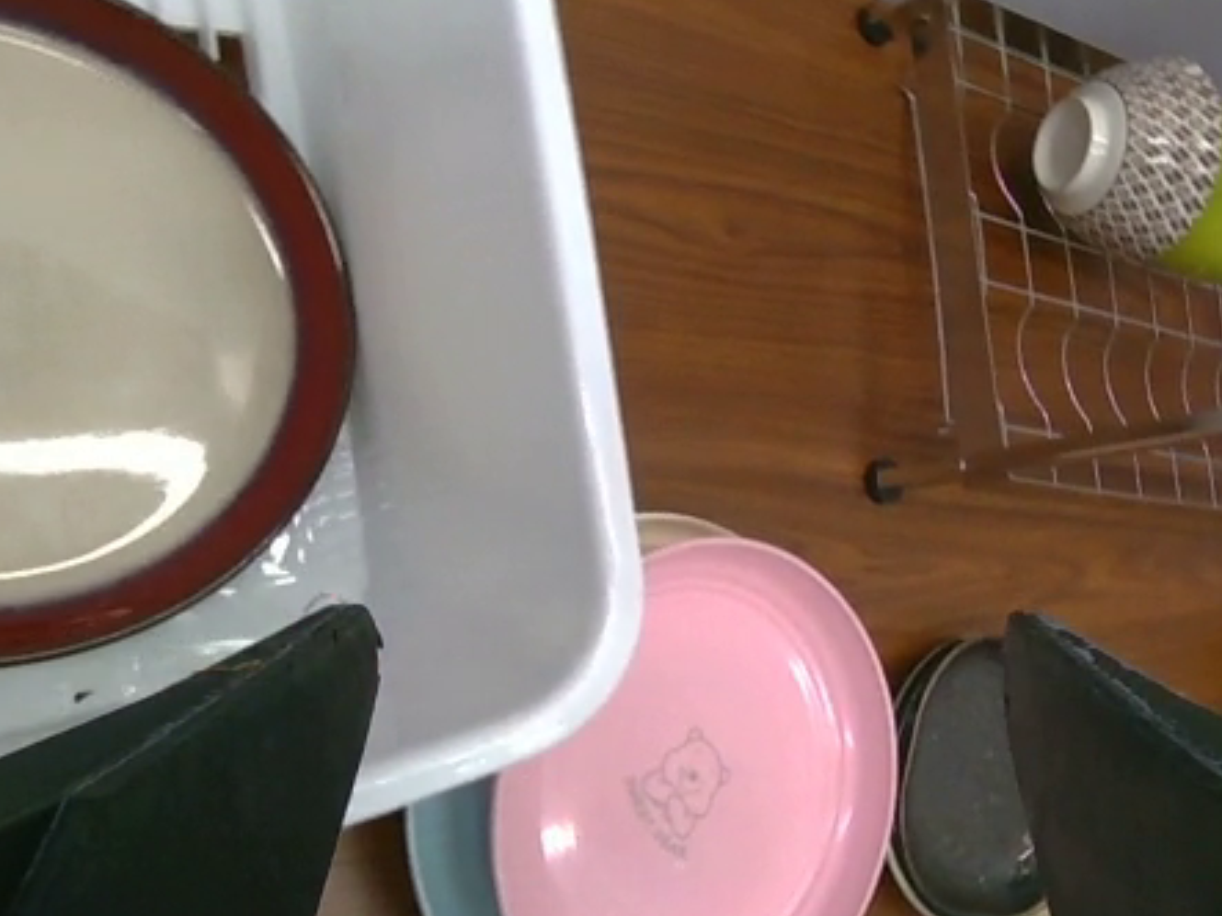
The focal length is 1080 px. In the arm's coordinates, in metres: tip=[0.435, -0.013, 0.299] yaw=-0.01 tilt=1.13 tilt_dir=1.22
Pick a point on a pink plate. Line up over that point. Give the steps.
Pink plate: at (688, 853)
Spot straight below the gripper: (265, 638)
Offset right in the image ≈ 0.170 m
Offset up in the image ≈ -0.084 m
Image right, in the arm's axes = (cos(yaw), sin(yaw)) = (cos(-0.01), sin(-0.01)) = (1.000, -0.010)
Image up, in the arm's axes = (-sin(yaw), cos(yaw)) = (0.010, 1.000)
Move = offset right · image right + offset up · image up = 0.170 · (1.000, -0.010) + (-0.084) · (0.010, 1.000) = (0.169, -0.086) m
Target = tip + move = (0.435, -0.013) + (0.169, -0.086) = (0.604, -0.099) m
Distance to move = √(0.169² + (-0.086)²) = 0.190 m
Lined up before moving (within 0.02 m)? 0.190 ≥ 0.02, so no
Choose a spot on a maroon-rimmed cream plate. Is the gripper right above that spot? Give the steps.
Maroon-rimmed cream plate: at (100, 313)
Spot straight below the gripper: (265, 638)
Offset right in the image ≈ -0.057 m
Offset up in the image ≈ 0.100 m
Image right, in the arm's axes = (cos(yaw), sin(yaw)) = (cos(-0.01), sin(-0.01)) = (1.000, -0.010)
Image up, in the arm's axes = (-sin(yaw), cos(yaw)) = (0.010, 1.000)
Move = offset right · image right + offset up · image up = -0.057 · (1.000, -0.010) + 0.100 · (0.010, 1.000) = (-0.056, 0.101) m
Target = tip + move = (0.435, -0.013) + (-0.056, 0.101) = (0.379, 0.088) m
Distance to move = √((-0.056)² + 0.101²) = 0.115 m
Lined up (within 0.02 m)? 0.115 ≥ 0.02, so no
